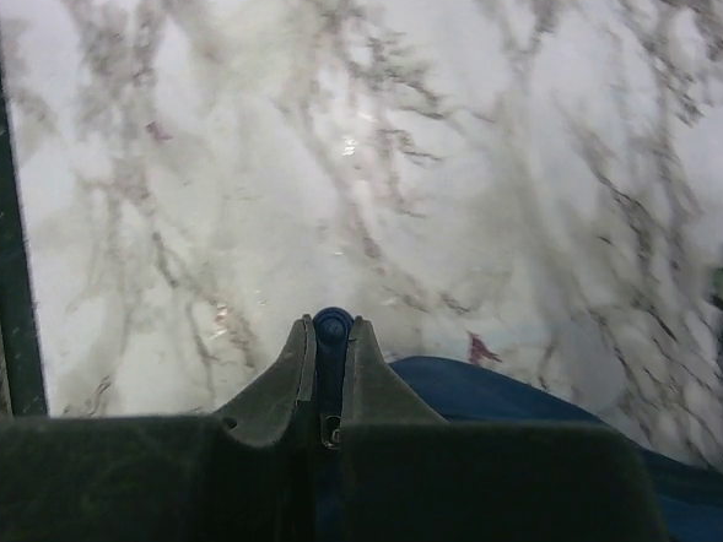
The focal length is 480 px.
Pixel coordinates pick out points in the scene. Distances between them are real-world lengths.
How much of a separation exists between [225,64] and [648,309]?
0.254m

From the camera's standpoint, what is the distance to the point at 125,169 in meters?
0.250

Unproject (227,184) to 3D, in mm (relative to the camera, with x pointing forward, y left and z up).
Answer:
(248, 69, 45)

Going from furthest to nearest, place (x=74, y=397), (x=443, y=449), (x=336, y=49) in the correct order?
1. (x=336, y=49)
2. (x=74, y=397)
3. (x=443, y=449)

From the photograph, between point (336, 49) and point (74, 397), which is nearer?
point (74, 397)

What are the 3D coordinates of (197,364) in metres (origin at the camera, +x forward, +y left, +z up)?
(0.233, 0.080, -0.046)

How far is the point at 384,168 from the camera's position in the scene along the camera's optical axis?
24.9 cm

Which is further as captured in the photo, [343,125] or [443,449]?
[343,125]

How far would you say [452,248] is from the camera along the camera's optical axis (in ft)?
0.794

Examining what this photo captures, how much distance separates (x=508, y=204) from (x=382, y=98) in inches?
3.42

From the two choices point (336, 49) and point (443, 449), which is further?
point (336, 49)

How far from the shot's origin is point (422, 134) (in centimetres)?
25.2

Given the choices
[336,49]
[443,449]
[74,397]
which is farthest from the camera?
[336,49]

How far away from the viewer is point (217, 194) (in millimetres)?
247

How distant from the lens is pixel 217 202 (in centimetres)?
24.6

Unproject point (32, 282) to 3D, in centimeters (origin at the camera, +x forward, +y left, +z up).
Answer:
(24.1, 16.7, -0.6)

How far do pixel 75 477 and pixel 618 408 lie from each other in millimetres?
248

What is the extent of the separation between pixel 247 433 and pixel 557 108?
0.247 meters

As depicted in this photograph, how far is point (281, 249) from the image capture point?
9.54 inches

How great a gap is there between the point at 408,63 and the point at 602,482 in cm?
26.1

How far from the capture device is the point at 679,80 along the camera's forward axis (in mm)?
257

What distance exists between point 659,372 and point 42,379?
303mm

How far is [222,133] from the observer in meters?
0.253
